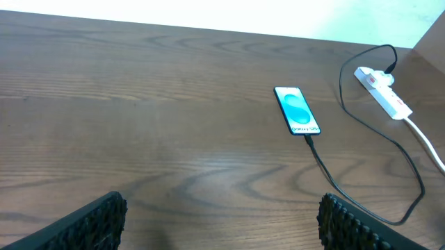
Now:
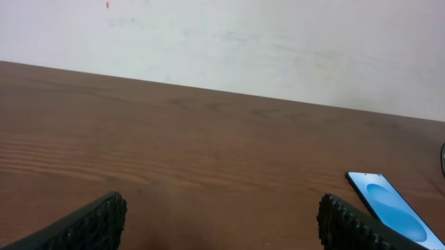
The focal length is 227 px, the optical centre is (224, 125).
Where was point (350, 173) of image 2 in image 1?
[276, 87]
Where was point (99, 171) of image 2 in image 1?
[106, 94]
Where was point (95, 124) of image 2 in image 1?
[93, 62]
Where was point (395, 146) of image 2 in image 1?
[322, 67]
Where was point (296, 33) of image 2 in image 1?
out of view
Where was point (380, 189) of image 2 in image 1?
[293, 97]
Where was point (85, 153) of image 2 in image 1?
[93, 83]
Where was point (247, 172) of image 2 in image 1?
[205, 90]
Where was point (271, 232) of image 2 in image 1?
[216, 122]
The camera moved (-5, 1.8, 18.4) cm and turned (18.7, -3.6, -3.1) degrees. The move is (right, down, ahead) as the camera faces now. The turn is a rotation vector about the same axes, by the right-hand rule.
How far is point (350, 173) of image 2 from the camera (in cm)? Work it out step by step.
Same point in image 1: (276, 87)
Lens distortion: small
Corrected for the turn = (276, 87) rotated by (-18.7, 3.6, 3.1) degrees = (291, 165)
Shift in x = 291 - 350 = -59 px
Pixels from centre = 291 - 224 = 67 px
Depth = (focal length × move right - pixels from centre × move ahead) / shift = (227 × (-5) - 67 × 18.4) / (-59) = (-1135 - 1232.8) / (-59) = -2367.8 / (-59) = 40.1 cm
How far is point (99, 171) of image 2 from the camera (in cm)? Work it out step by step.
Same point in image 1: (106, 94)
Lens distortion: small
Corrected for the turn = (106, 94) rotated by (-18.7, 3.6, 3.1) degrees = (123, 163)
Shift in x = 123 - 99 = 24 px
Pixels from centre = 123 - 224 = -101 px
Depth = (focal length × move right - pixels from centre × move ahead) / shift = (227 × (-5) - (-101) × 18.4) / 24 = (-1135 - (-1858.4)) / 24 = 723.4 / 24 = 30.1 cm
